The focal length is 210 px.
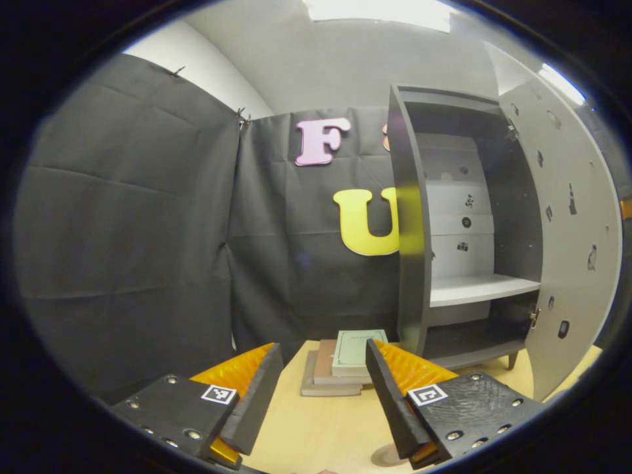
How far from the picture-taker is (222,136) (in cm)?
98.0

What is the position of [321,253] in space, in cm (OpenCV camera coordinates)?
(2.4, 8.4, 92.4)

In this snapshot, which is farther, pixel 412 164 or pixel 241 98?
pixel 241 98

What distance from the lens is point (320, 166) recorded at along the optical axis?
986mm

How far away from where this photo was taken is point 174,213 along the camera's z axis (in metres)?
0.697

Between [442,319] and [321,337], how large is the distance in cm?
55.4

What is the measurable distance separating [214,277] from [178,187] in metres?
0.480

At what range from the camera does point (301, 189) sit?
0.982 meters

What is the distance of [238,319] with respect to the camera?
97.1cm

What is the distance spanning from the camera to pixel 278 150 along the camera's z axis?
3.401 feet

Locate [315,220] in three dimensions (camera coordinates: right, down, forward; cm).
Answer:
(-0.2, -8.6, 94.8)

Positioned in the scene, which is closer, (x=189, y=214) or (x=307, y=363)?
(x=307, y=363)

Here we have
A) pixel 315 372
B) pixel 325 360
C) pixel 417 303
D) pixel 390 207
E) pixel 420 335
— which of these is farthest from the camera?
pixel 390 207

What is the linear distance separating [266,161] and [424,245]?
37.24 inches

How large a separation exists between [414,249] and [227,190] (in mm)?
942

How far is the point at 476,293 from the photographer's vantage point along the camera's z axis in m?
0.383

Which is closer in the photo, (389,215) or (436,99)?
(436,99)

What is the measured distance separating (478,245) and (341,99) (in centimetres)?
268.6

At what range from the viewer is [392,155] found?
2.224 feet

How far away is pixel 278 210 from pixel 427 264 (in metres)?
0.765

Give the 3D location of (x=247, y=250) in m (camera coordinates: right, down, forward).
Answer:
(-0.330, 0.074, 0.978)

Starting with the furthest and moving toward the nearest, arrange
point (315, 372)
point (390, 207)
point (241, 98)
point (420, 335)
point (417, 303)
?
point (241, 98) > point (390, 207) > point (315, 372) > point (417, 303) > point (420, 335)

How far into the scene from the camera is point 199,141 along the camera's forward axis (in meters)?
0.810
